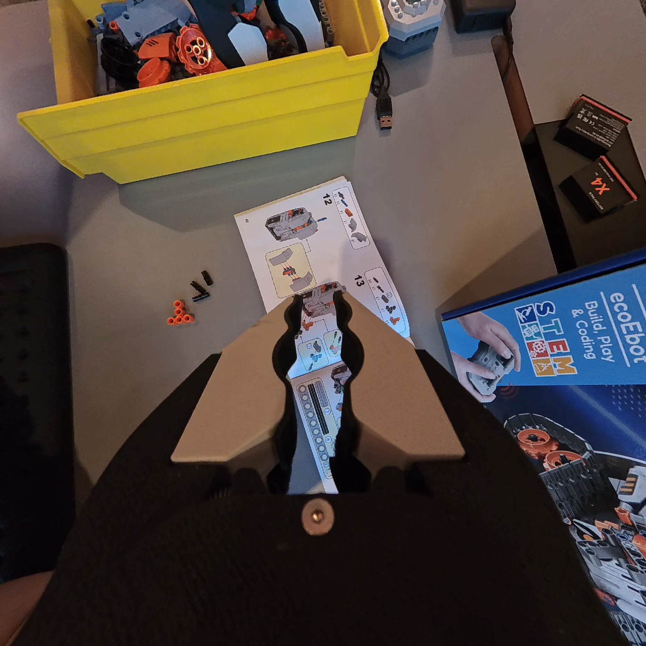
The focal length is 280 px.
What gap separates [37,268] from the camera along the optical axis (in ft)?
0.902

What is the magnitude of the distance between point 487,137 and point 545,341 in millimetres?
249

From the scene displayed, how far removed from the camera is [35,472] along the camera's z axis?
0.249 metres

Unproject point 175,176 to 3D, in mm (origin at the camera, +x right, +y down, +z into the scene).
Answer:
(-162, -160, 305)

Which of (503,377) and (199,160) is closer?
(503,377)

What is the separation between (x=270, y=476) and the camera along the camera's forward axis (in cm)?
26.1

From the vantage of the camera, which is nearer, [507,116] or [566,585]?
[566,585]

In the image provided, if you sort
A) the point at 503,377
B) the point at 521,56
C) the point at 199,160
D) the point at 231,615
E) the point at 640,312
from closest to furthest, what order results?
1. the point at 231,615
2. the point at 640,312
3. the point at 503,377
4. the point at 199,160
5. the point at 521,56

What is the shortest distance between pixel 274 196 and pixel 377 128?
0.137 metres

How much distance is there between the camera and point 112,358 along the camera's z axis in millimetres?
280

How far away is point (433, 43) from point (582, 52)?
0.166 meters

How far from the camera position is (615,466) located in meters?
0.158

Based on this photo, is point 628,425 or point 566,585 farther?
point 628,425

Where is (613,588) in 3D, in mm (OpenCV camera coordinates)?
(172, 157, 167)

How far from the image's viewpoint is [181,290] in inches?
11.34

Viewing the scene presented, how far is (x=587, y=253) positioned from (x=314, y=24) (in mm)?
335

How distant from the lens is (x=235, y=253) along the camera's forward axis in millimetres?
292

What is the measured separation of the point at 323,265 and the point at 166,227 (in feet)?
0.568

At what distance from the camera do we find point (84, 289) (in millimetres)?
290

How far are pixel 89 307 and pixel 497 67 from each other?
20.25 inches

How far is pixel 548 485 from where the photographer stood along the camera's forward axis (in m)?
0.192

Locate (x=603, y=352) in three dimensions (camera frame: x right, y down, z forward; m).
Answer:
(0.155, 0.016, 0.156)

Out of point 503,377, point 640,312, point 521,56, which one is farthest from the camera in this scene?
point 521,56
